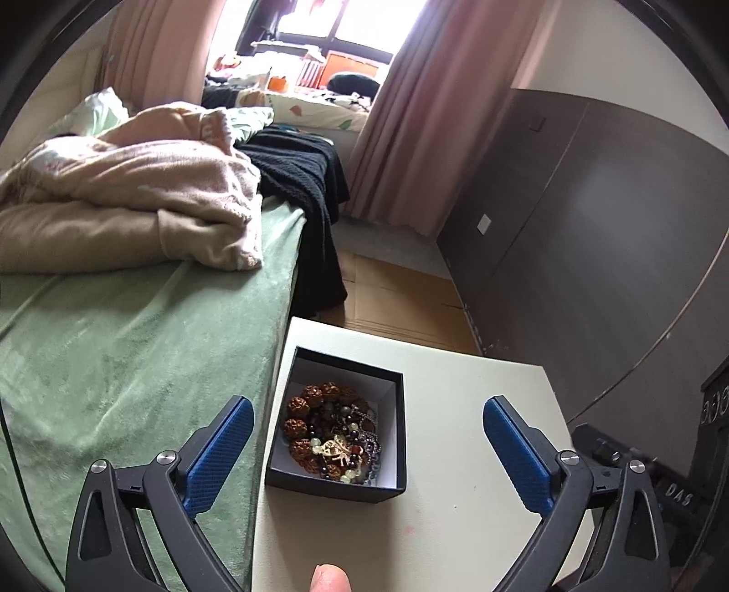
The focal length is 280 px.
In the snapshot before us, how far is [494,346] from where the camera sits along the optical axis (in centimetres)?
104.1

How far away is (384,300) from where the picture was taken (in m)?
1.157

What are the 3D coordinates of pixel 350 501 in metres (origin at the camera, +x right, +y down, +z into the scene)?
(-0.014, 0.160, 0.204)

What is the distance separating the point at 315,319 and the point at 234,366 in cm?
69.0

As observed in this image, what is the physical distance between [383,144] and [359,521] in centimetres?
148.6

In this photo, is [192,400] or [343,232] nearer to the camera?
[192,400]

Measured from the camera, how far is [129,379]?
0.199 m

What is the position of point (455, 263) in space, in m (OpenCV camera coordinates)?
(0.488, -0.290, 1.466)

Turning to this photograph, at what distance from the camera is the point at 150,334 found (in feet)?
0.795

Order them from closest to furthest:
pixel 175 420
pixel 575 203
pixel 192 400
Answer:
1. pixel 175 420
2. pixel 192 400
3. pixel 575 203

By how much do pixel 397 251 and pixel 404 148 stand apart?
577 mm

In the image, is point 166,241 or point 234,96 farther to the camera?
point 234,96

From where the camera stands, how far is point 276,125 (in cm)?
118.8

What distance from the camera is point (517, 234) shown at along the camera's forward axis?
1.006 m

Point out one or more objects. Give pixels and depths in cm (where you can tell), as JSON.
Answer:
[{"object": "black knitted garment", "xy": [300, 181], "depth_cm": 58.5}, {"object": "black open box", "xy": [401, 437], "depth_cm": 21.1}, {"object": "dark panelled wall", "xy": [592, 251], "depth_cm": 63.6}, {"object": "white table", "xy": [455, 501], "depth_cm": 23.0}, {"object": "crumpled beige blanket", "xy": [127, 195]}, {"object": "green sheet", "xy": [127, 342], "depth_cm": 22.1}]

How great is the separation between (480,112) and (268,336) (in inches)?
59.82

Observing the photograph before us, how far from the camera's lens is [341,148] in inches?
52.23

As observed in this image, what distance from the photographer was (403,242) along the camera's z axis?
5.237ft
